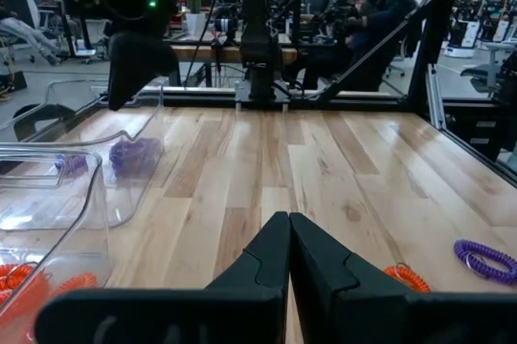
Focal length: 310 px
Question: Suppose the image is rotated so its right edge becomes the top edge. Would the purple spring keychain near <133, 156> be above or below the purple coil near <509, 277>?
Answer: below

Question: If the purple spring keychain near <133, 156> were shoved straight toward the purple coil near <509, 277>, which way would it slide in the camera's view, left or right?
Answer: right

